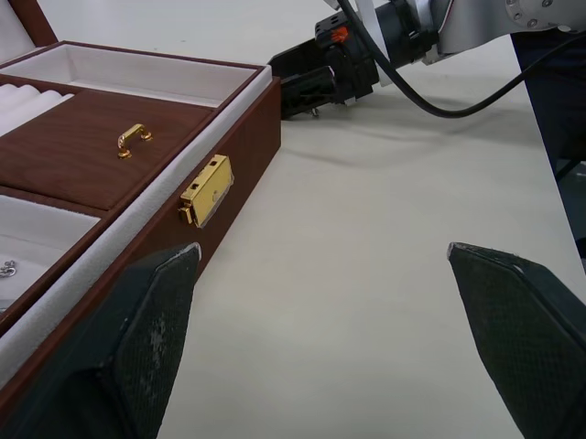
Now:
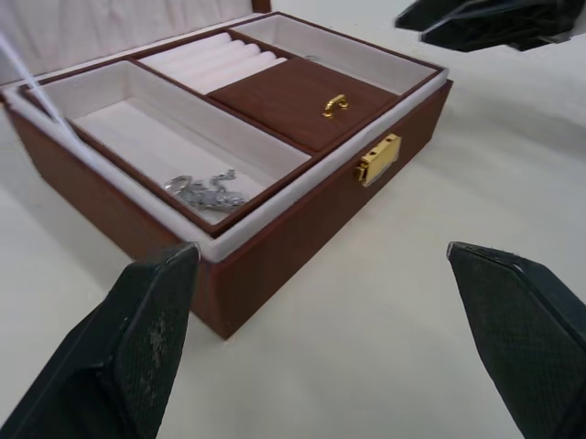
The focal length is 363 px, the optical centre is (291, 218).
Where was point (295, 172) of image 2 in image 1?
[75, 249]
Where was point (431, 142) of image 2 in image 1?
[284, 146]
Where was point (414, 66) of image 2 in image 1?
[230, 70]
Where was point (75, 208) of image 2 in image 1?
out of view
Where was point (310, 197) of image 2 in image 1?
[110, 275]
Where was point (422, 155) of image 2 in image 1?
[274, 164]
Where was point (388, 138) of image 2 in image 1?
[213, 161]
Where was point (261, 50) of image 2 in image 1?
[39, 91]
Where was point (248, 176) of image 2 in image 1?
[26, 268]
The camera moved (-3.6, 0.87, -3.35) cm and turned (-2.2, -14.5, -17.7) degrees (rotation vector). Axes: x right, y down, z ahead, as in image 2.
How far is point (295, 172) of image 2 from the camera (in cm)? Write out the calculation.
Match in image 1: (75, 249)
Lens distortion: small
Without the rotation = (75, 249) rotated by (2.2, 14.5, 17.7) degrees = (187, 186)
Shift in x = 187 - 295 = -108 px
Pixels from centre = 187 - 291 = -104 px
Depth = (focal length * move right - pixels from centre * move ahead) / shift = (363 * (-3.6) - (-104) * (-3.35)) / (-108) = (-1306.8 - 348.4) / (-108) = -1655.2 / (-108) = 15.3 cm
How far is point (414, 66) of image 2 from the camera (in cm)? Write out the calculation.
Match in image 1: (230, 70)
Lens distortion: small
Without the rotation = (230, 70) rotated by (2.2, 14.5, 17.7) degrees = (372, 55)
Shift in x = 372 - 414 = -42 px
Pixels from centre = 372 - 291 = 81 px
Depth = (focal length * move right - pixels from centre * move ahead) / shift = (363 * (-3.6) - 81 * (-3.35)) / (-42) = (-1306.8 - (-271.35)) / (-42) = -1035.45 / (-42) = 24.7 cm
